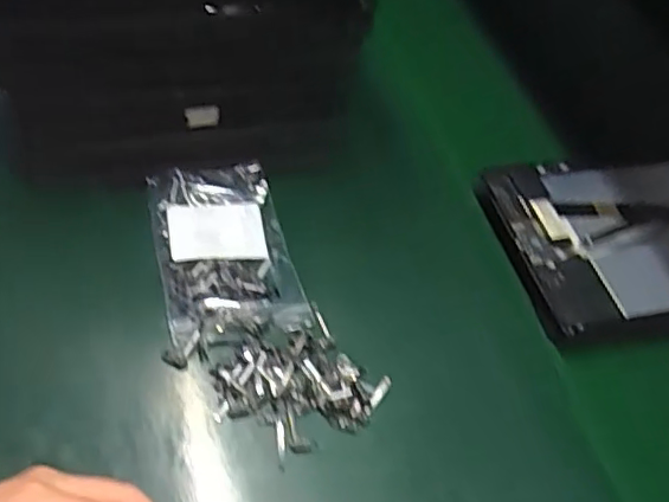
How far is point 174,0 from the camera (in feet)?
1.294

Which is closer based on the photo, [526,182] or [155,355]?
[155,355]

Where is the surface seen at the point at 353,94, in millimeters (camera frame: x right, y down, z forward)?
(12, -122, 532)

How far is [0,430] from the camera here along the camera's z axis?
1.294 feet

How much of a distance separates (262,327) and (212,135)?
15.4cm

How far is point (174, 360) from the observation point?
17.20 inches

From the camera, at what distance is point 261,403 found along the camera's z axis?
0.429 m

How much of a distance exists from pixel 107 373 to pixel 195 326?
0.219 feet

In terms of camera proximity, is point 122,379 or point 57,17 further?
point 122,379

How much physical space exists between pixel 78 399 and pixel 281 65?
10.43 inches

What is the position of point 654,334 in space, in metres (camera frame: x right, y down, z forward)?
(0.220, 0.059, 0.515)

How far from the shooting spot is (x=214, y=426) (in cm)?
41.6

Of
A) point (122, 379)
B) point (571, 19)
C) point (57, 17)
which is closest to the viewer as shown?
point (57, 17)

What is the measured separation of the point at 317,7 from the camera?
1.400 ft

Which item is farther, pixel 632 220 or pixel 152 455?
pixel 632 220

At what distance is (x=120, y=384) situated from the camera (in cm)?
42.4

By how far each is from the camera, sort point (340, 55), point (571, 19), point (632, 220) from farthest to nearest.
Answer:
point (571, 19) → point (632, 220) → point (340, 55)

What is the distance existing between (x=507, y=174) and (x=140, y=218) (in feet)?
0.970

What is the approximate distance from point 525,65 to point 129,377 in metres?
1.788

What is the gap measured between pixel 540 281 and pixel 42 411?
0.358 meters

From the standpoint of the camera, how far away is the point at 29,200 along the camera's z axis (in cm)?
48.4

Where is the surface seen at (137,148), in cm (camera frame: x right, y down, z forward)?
(-15.0, -7.8, 49.4)

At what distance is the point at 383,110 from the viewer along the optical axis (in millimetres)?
564
